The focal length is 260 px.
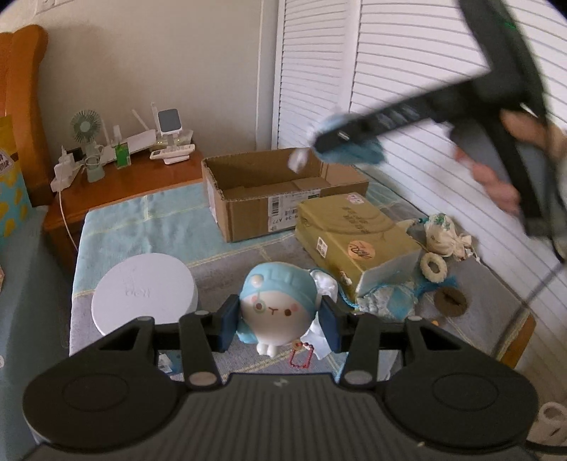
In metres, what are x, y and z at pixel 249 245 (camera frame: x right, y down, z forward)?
(-0.041, 0.010, 0.352)

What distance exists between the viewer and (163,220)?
386 millimetres

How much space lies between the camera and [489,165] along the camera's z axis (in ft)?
0.462

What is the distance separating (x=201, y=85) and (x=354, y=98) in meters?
0.589

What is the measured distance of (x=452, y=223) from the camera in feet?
1.104

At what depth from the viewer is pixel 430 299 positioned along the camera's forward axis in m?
0.286

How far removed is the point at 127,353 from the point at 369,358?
71mm

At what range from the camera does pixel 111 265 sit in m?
0.304

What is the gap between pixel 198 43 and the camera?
0.714 m

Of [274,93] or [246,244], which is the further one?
[274,93]

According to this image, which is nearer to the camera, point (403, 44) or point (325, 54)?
point (403, 44)

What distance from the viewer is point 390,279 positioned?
272 millimetres

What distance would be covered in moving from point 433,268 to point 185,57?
95.8 cm

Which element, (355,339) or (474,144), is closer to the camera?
(355,339)

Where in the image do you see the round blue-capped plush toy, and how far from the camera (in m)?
(278, 307), 0.126 m

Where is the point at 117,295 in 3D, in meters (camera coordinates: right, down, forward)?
(-0.139, 0.049, 0.191)

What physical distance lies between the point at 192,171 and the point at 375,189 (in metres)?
0.453

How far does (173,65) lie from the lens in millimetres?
724
